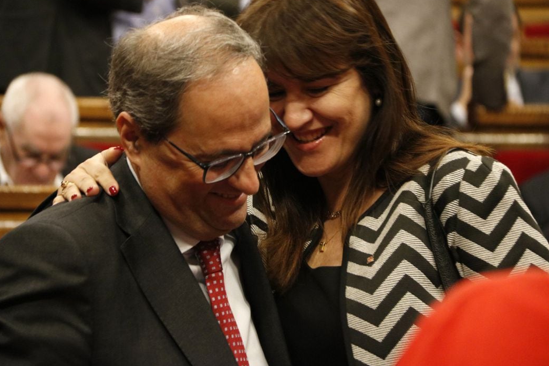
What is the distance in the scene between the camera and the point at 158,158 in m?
3.04

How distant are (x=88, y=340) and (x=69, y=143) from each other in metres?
4.86

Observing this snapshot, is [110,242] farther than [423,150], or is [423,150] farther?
[423,150]

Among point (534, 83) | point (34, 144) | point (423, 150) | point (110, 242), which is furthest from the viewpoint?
point (534, 83)

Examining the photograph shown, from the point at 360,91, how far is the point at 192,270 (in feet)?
2.09

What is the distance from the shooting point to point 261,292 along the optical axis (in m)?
3.41

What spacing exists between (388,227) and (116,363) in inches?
34.5

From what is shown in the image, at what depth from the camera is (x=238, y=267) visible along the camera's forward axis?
3498mm

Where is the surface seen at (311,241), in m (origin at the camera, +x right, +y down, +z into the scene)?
(0.09, 0.14, 3.69)

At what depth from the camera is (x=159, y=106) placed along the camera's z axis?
2929 millimetres

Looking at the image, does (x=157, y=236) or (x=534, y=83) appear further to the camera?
(x=534, y=83)

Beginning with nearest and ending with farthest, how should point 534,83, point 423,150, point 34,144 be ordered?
1. point 423,150
2. point 34,144
3. point 534,83

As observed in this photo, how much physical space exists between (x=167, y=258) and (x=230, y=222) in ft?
0.55

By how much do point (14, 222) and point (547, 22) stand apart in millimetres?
7288

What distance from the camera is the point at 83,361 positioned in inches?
104

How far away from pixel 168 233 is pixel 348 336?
48 centimetres

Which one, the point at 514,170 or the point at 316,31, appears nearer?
the point at 316,31

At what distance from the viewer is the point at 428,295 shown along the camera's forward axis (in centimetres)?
320

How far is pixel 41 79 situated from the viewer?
763 cm

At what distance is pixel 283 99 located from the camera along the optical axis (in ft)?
11.6

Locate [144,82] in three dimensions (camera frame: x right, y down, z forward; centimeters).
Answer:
(-24, -19, 293)

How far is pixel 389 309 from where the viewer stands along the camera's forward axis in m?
3.25

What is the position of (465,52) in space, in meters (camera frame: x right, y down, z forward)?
(1.19, -0.81, 9.70)
